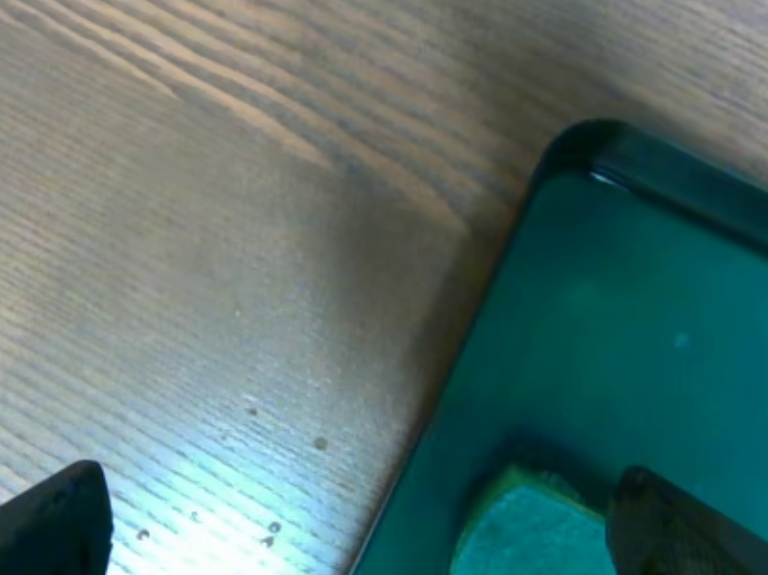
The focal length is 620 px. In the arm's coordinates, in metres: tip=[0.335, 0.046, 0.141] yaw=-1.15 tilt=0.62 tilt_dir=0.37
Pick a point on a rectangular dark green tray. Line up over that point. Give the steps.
Rectangular dark green tray: at (701, 374)
Spot straight below the gripper: (343, 428)
Error right in the image: about 0.143 m
Error up in the image: about 0.021 m
Image right, in the arm's axes = (cos(yaw), sin(yaw)) = (cos(-1.15), sin(-1.15)) = (0.408, -0.913)
Image up, in the arm's axes = (-sin(yaw), cos(yaw)) = (0.913, 0.408)
Move = error right * image right + error up * image up = 0.143 * (0.408, -0.913) + 0.021 * (0.913, 0.408) = (0.078, -0.122) m
Goal = tip + move = (0.335, 0.046) + (0.078, -0.122) = (0.413, -0.076) m
Distance to move = sqrt(0.078^2 + (-0.122)^2) = 0.145 m
Lined up already (within 0.02 m)? 0.145 >= 0.02, so no
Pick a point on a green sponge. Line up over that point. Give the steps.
Green sponge: at (529, 556)
Spot straight below the gripper: (343, 428)
Error right in the image: about 0.063 m
Error up in the image: about -0.041 m
Image right, in the arm's axes = (cos(yaw), sin(yaw)) = (cos(-1.15), sin(-1.15)) = (0.408, -0.913)
Image up, in the arm's axes = (-sin(yaw), cos(yaw)) = (0.913, 0.408)
Move = error right * image right + error up * image up = 0.063 * (0.408, -0.913) + (-0.041) * (0.913, 0.408) = (-0.012, -0.074) m
Goal = tip + move = (0.335, 0.046) + (-0.012, -0.074) = (0.323, -0.028) m
Distance to move = sqrt((-0.012)^2 + (-0.074)^2) = 0.075 m
Lined up already (within 0.02 m)? 0.075 >= 0.02, so no
